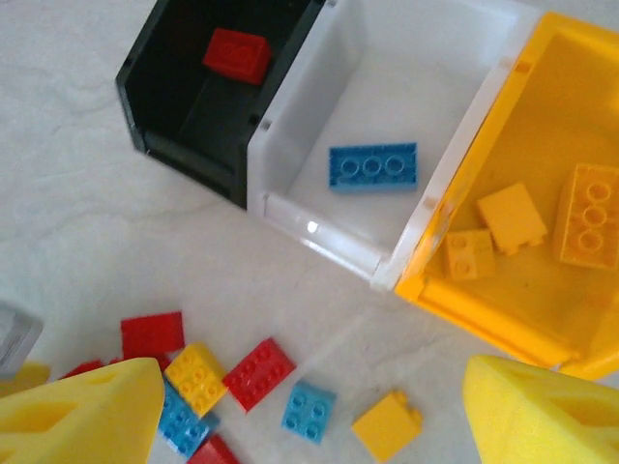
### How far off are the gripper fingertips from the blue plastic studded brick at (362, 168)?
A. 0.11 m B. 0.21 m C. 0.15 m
B

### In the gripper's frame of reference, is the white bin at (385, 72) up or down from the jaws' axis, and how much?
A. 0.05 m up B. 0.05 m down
A

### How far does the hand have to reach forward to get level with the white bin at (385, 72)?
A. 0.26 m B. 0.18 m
A

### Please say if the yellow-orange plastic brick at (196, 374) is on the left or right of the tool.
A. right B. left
B

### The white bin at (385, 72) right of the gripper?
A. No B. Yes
B

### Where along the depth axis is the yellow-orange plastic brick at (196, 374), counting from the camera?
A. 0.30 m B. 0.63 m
A

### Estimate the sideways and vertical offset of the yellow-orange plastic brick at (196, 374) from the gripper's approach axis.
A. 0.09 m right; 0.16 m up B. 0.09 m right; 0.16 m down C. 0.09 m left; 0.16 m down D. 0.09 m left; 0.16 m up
C

